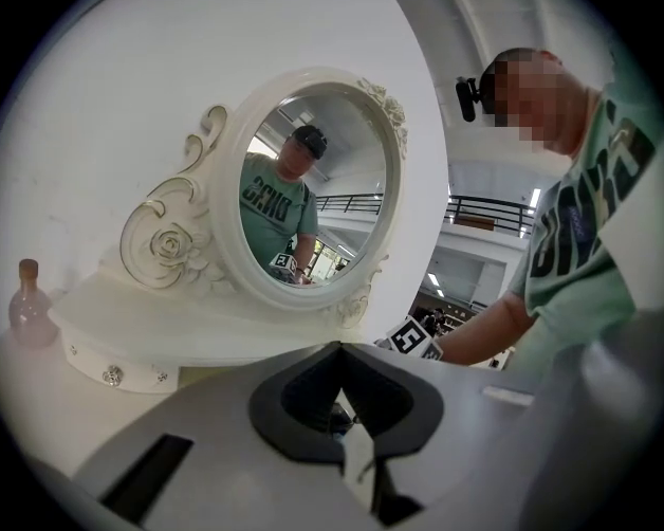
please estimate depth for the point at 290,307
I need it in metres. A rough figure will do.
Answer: ~0.36 metres.
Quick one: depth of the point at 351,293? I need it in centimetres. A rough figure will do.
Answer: ~50 centimetres.
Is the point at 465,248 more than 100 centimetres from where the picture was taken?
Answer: Yes.
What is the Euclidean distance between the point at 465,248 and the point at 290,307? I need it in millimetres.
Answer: ~3333 millimetres.
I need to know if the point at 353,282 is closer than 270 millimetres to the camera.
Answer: No.
